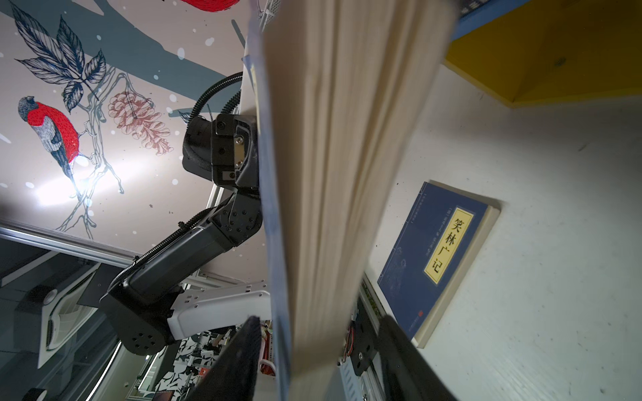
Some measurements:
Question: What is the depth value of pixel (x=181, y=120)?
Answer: 60.4 cm.

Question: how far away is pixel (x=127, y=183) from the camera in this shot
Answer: About 62.7 cm.

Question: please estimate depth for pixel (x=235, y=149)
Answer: The camera is 23.4 cm from pixel (x=235, y=149).

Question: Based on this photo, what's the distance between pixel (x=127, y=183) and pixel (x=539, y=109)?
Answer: Roughly 86.7 cm in a straight line.

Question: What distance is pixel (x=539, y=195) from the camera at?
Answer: The depth is 22.1 cm.

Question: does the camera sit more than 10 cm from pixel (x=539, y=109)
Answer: Yep.

